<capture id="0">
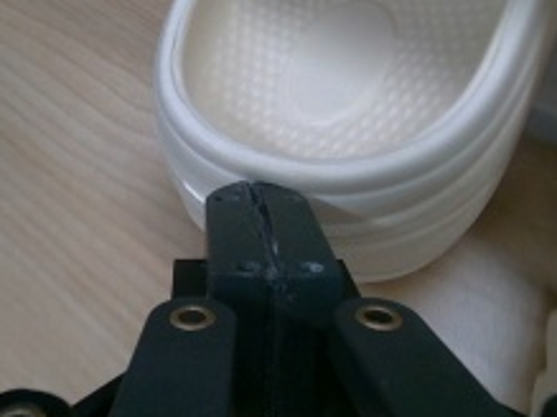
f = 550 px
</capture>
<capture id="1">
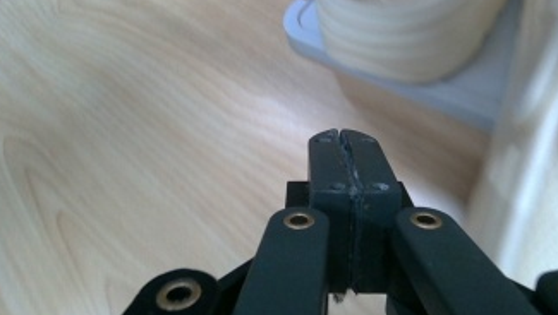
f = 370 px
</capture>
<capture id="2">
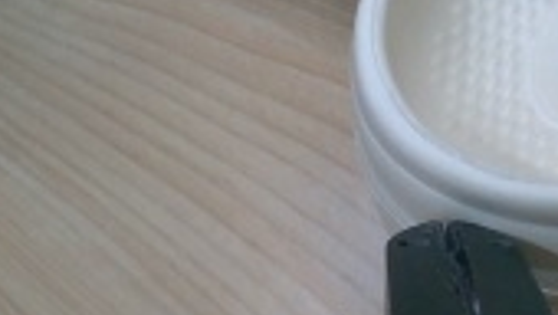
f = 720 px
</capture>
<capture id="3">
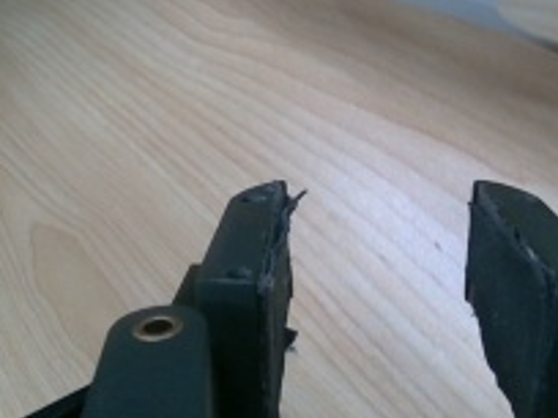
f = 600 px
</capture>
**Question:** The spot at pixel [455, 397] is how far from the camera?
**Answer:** The spot at pixel [455, 397] sits 6.2 inches from the camera.

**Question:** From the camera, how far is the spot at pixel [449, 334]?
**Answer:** The depth of the spot at pixel [449, 334] is 6.6 inches.

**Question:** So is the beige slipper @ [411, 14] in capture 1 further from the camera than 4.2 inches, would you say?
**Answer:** Yep

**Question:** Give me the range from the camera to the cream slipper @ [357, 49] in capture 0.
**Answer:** Seen from the camera, the cream slipper @ [357, 49] in capture 0 lies at a depth of 6.0 inches.

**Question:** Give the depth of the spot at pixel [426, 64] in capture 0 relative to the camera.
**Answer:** The camera sees the spot at pixel [426, 64] in capture 0 at a depth of 5.6 inches.

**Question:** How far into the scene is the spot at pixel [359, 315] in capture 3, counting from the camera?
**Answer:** The photo places the spot at pixel [359, 315] in capture 3 at a depth of 7.1 inches.

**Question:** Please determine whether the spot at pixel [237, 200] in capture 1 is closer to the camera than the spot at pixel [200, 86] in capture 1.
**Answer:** Yep

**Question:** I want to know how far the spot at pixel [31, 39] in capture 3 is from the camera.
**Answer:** The spot at pixel [31, 39] in capture 3 lies at roughly 13.2 inches from the camera.

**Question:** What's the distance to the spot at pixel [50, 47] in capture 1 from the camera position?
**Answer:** The range from the camera to the spot at pixel [50, 47] in capture 1 is 12.3 inches.

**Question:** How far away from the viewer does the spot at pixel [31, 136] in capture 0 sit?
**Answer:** The distance between the lens and the spot at pixel [31, 136] in capture 0 is 7.7 inches.

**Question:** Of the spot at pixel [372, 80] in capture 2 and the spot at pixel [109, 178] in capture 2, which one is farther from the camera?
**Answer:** Given the spot at pixel [109, 178] in capture 2 and the spot at pixel [372, 80] in capture 2, the farther one from the lens is the spot at pixel [109, 178] in capture 2.

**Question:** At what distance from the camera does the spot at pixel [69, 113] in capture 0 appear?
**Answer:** The range from the camera to the spot at pixel [69, 113] in capture 0 is 7.7 inches.

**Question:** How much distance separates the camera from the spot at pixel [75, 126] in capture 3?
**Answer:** Along the camera's viewing axis, the spot at pixel [75, 126] in capture 3 is 11.1 inches out.

